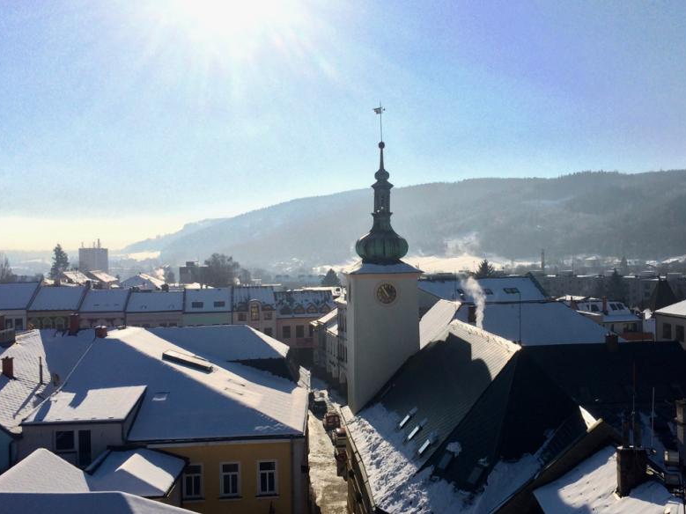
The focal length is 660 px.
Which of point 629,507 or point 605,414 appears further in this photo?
point 605,414

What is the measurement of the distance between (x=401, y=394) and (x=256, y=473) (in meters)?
6.62

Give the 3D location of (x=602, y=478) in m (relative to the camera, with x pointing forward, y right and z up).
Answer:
(14.52, 5.82, -4.97)

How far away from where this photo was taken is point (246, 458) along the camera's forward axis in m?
24.2

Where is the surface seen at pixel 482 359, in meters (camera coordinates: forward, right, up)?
(22.20, 4.72, -3.48)

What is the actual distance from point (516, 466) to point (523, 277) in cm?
4727

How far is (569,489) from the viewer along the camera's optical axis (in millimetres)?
14963

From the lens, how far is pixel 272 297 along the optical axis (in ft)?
239

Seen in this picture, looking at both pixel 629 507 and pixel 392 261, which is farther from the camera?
pixel 392 261

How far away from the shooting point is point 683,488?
41.2 ft

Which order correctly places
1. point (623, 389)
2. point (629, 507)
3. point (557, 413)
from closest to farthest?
point (629, 507)
point (557, 413)
point (623, 389)

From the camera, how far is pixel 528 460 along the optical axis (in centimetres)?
1673

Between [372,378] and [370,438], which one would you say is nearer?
[370,438]

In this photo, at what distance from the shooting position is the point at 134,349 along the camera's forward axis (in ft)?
94.5

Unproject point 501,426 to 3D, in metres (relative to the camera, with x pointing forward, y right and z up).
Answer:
(17.67, 4.29, -4.59)

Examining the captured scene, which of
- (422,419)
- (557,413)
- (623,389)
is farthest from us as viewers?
(623,389)

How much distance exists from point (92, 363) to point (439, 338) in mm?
14390

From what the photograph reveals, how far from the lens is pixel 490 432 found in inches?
707

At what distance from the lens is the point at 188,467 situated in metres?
23.8

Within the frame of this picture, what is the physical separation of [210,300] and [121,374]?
149 feet

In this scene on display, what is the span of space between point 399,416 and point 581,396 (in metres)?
8.17

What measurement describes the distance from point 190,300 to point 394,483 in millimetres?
55315

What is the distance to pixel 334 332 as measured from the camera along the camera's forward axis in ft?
194
